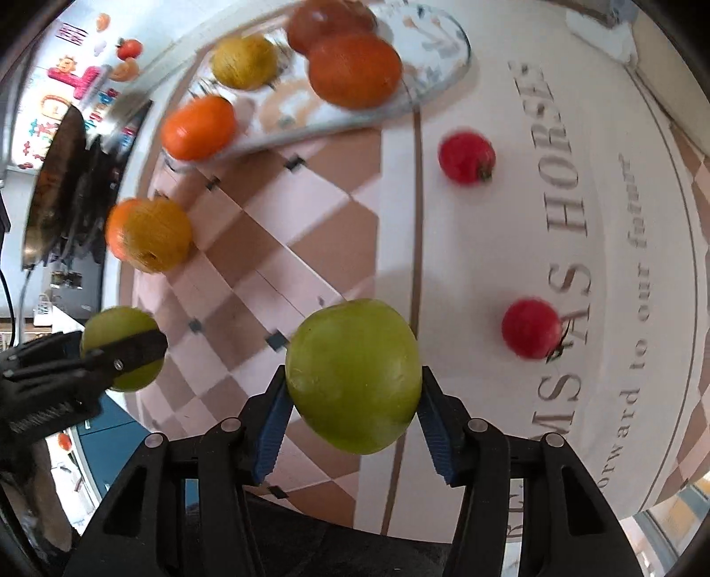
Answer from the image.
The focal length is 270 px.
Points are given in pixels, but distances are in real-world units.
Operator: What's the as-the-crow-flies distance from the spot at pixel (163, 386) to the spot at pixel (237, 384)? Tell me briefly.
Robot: ~11.0 centimeters
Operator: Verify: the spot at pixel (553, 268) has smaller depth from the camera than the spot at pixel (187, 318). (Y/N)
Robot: Y
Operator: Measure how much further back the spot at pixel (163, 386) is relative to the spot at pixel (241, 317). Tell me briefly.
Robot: The spot at pixel (163, 386) is farther by 3.4 centimeters.
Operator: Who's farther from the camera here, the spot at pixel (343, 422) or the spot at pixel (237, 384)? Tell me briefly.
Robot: It would be the spot at pixel (237, 384).
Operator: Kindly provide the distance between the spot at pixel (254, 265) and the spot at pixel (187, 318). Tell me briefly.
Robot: It's about 8.5 centimeters.
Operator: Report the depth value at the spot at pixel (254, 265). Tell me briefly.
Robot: I'd estimate 17.7 centimeters.
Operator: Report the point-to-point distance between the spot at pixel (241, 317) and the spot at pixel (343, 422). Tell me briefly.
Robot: 12.8 centimeters or so.
